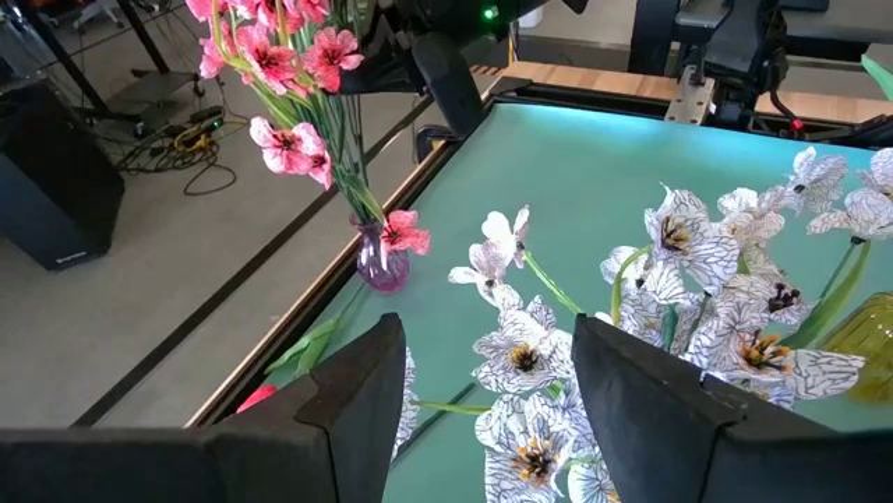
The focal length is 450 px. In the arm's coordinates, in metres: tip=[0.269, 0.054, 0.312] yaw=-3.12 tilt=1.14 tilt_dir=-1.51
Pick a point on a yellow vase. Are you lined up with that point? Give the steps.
Yellow vase: at (860, 337)
Spot straight below the gripper: (496, 395)
Offset right in the image ≈ 0.303 m
Offset up in the image ≈ 0.148 m
Image right, in the arm's axes = (cos(yaw), sin(yaw)) = (cos(-3.12), sin(-3.12)) = (-1.000, -0.022)
Image up, in the arm's axes = (-sin(yaw), cos(yaw)) = (0.022, -1.000)
Move = offset right * image right + offset up * image up = 0.303 * (-1.000, -0.022) + 0.148 * (0.022, -1.000) = (-0.300, -0.155) m
New position = tip + move = (0.269, 0.054) + (-0.300, -0.155) = (-0.031, -0.101) m
Length of the move = sqrt((-0.300)^2 + (-0.155)^2) = 0.338 m
Lined up (within 0.02 m)? 0.338 >= 0.02, so no
